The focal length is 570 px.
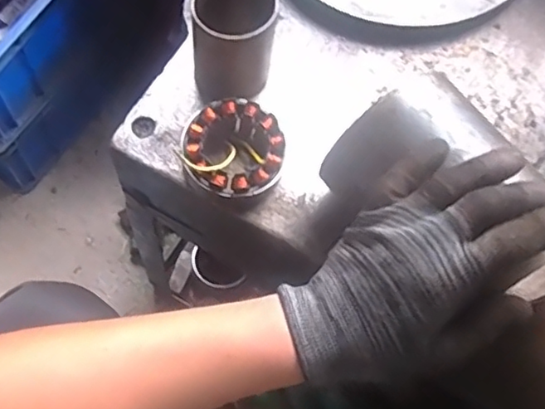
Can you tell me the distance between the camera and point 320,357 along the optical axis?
1.187ft

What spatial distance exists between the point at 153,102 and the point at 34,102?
41.5 centimetres

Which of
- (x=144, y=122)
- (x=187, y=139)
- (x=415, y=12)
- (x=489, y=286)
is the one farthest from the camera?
(x=415, y=12)

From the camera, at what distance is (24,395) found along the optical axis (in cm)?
31.3

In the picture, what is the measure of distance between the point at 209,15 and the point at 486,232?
11.33 inches

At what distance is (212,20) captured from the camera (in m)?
0.495

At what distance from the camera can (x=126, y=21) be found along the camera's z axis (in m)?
0.913

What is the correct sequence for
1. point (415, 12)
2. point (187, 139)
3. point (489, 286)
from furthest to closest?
point (415, 12)
point (187, 139)
point (489, 286)

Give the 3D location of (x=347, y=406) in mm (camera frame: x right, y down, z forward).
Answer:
(103, 284, 789)

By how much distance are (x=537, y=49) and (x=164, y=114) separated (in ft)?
1.138

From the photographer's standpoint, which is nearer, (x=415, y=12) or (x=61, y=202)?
(x=415, y=12)

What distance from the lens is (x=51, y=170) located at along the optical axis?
948mm

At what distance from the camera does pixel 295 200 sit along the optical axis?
50.0 centimetres

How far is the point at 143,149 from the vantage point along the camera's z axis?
1.666 ft

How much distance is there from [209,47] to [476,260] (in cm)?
28.9

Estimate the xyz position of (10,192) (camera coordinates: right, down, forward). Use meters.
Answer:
(-0.450, -0.023, 0.928)

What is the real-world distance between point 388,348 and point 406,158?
12.2 cm

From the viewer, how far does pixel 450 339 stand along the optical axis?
357 mm

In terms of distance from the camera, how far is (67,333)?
1.155 feet

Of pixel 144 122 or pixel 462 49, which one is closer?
pixel 144 122

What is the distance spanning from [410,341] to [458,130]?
0.147m

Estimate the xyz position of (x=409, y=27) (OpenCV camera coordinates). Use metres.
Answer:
(0.121, -0.158, 0.569)
